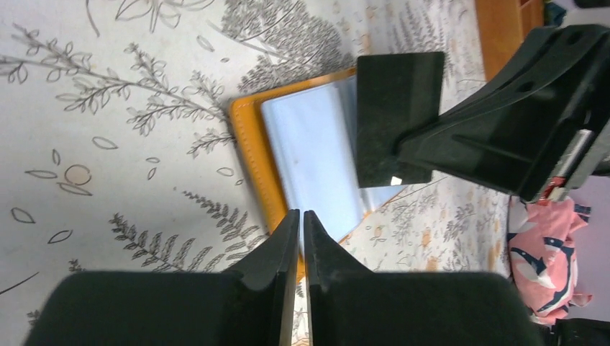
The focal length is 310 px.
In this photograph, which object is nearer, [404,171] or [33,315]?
[33,315]

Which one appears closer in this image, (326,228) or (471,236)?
(326,228)

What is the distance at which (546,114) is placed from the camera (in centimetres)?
18.0

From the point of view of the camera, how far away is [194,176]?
0.453 ft

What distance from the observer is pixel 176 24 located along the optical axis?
132 mm

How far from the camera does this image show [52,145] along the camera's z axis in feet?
0.336

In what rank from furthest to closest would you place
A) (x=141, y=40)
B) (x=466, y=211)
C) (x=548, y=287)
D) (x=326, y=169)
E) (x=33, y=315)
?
(x=548, y=287)
(x=466, y=211)
(x=326, y=169)
(x=141, y=40)
(x=33, y=315)

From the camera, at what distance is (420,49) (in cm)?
29.7

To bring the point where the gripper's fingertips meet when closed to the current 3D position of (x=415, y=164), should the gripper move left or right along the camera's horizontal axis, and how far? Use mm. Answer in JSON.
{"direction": "right", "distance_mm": 73}

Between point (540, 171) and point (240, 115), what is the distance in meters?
0.176

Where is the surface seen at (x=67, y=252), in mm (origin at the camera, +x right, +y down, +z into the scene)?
(-83, 26, 106)

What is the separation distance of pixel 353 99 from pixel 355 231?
0.305 ft

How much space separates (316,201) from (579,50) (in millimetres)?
162

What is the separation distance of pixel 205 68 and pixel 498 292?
14.1 cm

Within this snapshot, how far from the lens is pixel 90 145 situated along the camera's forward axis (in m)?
0.110

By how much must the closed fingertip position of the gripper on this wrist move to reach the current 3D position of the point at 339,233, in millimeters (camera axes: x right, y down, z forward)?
(23, 18, 46)

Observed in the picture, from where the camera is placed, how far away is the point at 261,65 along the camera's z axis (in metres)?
0.163

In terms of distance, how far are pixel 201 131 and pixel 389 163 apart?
123mm

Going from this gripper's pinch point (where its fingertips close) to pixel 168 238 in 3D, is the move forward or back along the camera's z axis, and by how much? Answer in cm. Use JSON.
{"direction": "back", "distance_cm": 1.9}

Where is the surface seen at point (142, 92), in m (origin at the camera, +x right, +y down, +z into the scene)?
(-0.065, -0.033, 0.122)

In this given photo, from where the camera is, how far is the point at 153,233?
0.412ft

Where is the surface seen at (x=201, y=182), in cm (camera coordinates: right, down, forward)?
(-4.8, 0.3, 14.0)

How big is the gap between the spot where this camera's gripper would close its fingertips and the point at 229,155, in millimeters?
46

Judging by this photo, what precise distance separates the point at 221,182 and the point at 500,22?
440mm

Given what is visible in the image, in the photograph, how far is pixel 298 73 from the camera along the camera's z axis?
0.599 feet

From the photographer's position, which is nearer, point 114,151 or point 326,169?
point 114,151

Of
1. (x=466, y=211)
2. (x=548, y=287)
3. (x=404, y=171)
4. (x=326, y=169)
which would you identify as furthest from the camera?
(x=548, y=287)
